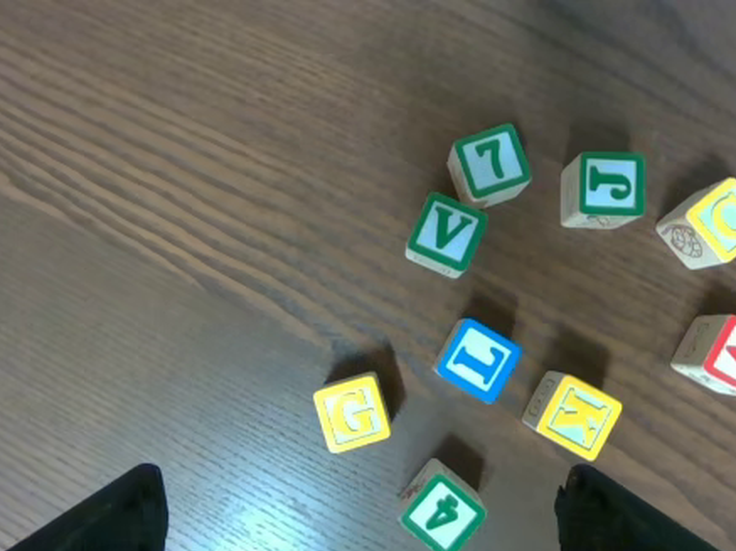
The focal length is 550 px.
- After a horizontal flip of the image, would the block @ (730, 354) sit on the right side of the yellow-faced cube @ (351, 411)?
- No.
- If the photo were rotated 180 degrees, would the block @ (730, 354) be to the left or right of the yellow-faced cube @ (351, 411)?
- Left.
